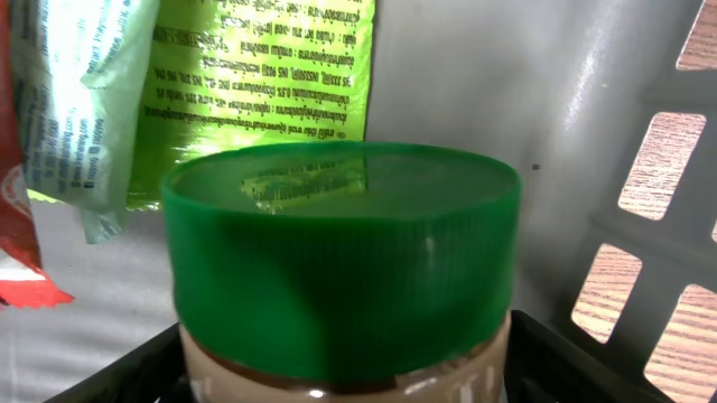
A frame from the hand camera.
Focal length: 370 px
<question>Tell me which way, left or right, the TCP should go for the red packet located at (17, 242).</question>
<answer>Left.</answer>
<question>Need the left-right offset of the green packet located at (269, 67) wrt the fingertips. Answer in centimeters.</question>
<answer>2 cm to the left.</answer>
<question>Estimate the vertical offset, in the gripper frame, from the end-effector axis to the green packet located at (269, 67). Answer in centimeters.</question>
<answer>6 cm up.</answer>
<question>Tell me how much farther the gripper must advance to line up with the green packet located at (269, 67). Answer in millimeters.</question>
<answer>24 mm.</answer>
